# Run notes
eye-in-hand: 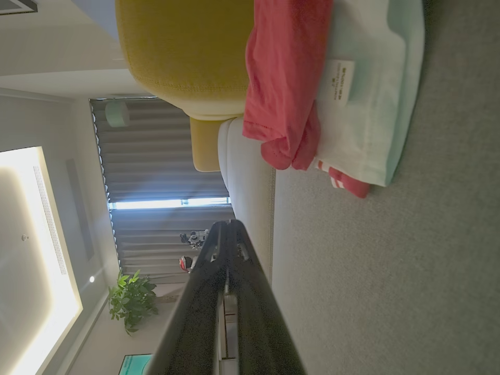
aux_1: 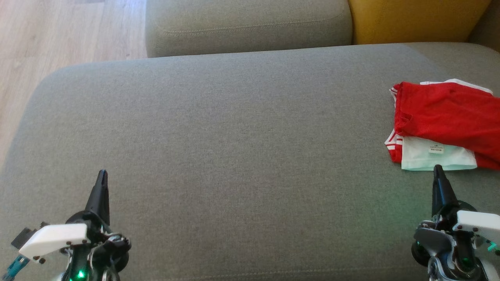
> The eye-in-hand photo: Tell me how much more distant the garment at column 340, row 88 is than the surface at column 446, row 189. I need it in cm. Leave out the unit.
3.6
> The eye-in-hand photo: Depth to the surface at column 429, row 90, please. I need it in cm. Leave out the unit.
14.1
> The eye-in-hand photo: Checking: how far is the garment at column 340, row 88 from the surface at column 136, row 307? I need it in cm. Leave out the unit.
384.7
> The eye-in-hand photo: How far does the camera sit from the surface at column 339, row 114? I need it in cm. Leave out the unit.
17.6
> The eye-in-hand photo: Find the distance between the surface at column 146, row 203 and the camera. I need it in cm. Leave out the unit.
386.1
